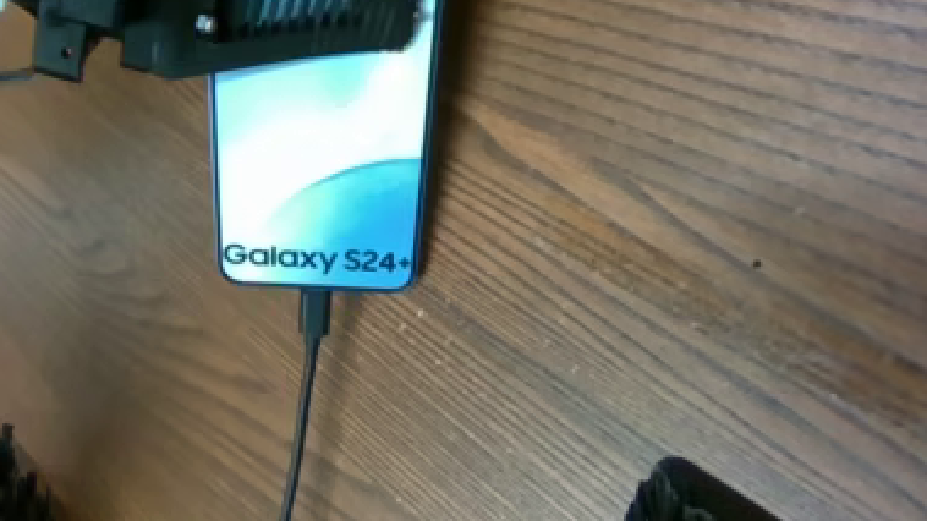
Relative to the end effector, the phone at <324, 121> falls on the left.
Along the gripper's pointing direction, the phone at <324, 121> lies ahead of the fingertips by 0.187 m.
